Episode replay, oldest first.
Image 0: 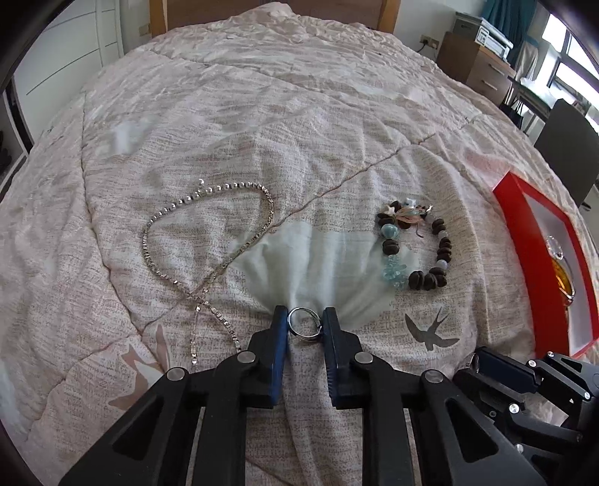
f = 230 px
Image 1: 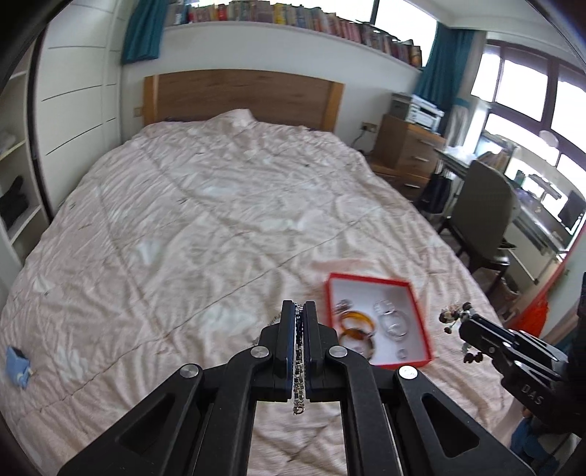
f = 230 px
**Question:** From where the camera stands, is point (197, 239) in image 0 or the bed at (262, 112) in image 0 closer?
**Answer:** point (197, 239) in image 0

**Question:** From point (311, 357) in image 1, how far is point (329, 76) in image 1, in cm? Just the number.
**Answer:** 194.4

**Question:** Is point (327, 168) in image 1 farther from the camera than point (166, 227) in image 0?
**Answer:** Yes.

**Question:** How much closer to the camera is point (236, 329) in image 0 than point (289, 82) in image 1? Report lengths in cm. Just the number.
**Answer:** 125.1

